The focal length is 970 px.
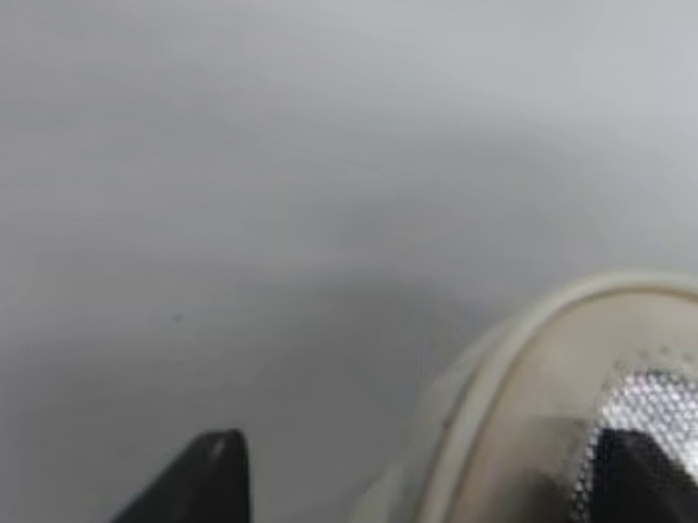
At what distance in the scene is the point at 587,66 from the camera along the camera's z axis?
32.4cm

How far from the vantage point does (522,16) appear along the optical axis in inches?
12.95

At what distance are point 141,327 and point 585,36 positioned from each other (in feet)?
0.580

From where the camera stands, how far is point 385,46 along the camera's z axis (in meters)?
0.318

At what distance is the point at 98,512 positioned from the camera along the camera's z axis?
249 mm

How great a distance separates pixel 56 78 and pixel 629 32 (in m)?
0.189

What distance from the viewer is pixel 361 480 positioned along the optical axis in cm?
26.0

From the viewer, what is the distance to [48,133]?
0.289 meters

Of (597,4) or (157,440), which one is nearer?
(157,440)

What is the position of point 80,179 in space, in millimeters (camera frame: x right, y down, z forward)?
(-77, -24, 285)

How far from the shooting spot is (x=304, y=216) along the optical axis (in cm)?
28.9

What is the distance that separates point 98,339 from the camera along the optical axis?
0.267 m

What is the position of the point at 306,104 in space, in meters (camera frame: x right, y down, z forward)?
(-0.013, -0.049, 0.305)

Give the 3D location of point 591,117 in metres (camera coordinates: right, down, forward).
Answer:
(0.080, -0.047, 0.316)

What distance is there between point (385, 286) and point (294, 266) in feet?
0.088

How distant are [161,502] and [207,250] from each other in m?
0.186

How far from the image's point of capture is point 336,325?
27.6cm

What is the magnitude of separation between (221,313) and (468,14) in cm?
13.5

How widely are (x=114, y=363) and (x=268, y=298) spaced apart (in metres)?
0.045
